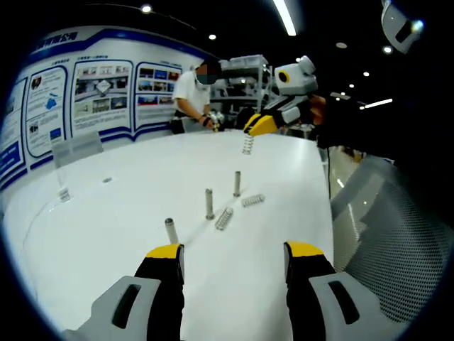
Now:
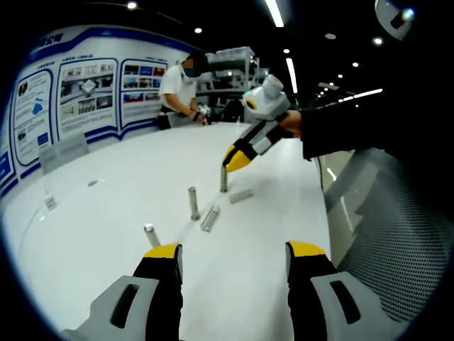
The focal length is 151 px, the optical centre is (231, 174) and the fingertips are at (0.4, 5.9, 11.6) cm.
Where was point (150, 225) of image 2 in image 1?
[171, 218]
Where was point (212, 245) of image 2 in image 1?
[223, 245]
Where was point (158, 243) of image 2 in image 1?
[175, 237]
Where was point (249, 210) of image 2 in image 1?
[259, 214]
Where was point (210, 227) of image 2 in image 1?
[223, 226]
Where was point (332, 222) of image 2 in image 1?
[338, 228]
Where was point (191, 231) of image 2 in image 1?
[204, 230]
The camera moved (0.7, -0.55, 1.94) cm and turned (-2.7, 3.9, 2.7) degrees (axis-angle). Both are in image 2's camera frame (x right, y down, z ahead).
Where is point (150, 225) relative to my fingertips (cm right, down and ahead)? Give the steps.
In image 1: (171, 218)
Lens distortion: too large to triangulate
Estimated depth ~ 14.6 cm
Right of the camera ~ -9.1 cm
Down from the camera ~ 5.7 cm
From the fingertips = (right, down, depth) - fingertips = (-9.1, 5.7, 14.6) - (0.4, 5.9, 11.6) = (-9.5, -0.2, 3.0) cm
Between the fingers? no
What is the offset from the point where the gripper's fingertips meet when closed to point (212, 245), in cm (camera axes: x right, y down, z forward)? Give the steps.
In image 1: (223, 245)
Lens distortion: small
Without the rotation = (223, 245) rotated by (2.7, -3.9, -2.7) degrees = (216, 237)
Disparity in y = 237 - 245 = -8 px, too small to triangulate
Estimated depth ~ 19.5 cm
Right of the camera ~ -2.6 cm
Down from the camera ~ 10.0 cm
From the fingertips = (right, down, depth) - fingertips = (-2.6, 10.0, 19.5) - (0.4, 5.9, 11.6) = (-3.0, 4.1, 7.9) cm
Between the fingers? no
